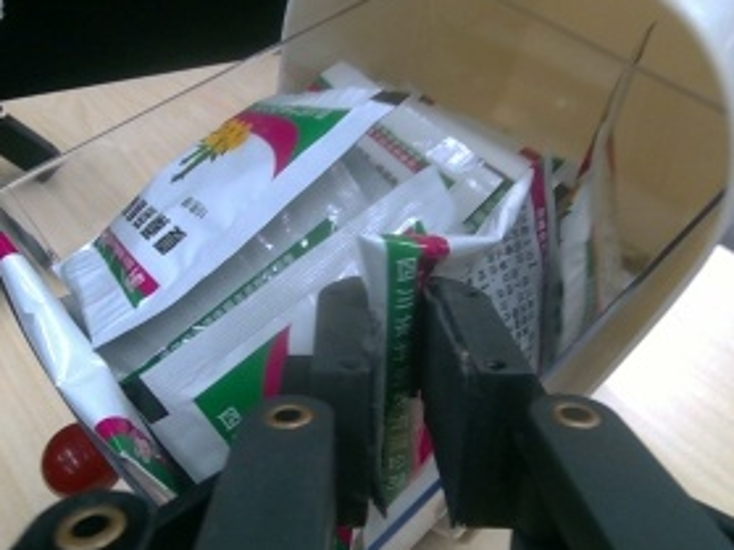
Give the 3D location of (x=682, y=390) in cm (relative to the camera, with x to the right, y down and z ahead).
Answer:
(18.0, 6.6, 33.2)

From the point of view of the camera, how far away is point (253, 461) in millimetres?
59

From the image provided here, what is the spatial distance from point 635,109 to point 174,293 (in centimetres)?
14.1

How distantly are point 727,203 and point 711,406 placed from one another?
265mm

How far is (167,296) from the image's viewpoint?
0.112 m

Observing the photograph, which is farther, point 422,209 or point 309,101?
point 309,101

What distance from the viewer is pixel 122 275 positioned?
12.8cm

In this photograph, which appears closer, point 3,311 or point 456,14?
point 456,14

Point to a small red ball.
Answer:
(72, 456)

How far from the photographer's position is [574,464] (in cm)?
6.1

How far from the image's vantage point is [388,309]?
92 millimetres

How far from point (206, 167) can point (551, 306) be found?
0.318 feet

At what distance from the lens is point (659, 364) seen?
344 millimetres

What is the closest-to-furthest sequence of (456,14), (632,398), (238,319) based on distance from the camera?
(238,319) → (456,14) → (632,398)

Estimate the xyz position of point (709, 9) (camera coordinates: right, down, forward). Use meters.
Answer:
(0.063, -0.049, 0.109)

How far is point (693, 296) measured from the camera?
0.402 metres

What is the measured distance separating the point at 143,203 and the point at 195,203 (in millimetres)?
26

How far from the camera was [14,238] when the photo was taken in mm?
119
